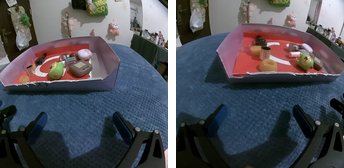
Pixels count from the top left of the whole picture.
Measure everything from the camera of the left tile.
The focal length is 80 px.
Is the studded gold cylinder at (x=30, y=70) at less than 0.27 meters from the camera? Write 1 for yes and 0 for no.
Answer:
1
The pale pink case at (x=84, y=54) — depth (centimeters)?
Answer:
23.6 centimeters.
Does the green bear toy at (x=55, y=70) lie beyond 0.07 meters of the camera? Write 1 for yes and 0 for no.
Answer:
1
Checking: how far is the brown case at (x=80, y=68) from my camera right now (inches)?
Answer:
7.1 inches.
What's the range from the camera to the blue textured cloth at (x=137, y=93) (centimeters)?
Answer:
14.7 centimeters.
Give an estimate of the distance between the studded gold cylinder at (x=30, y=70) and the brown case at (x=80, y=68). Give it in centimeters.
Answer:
16.3 centimeters.
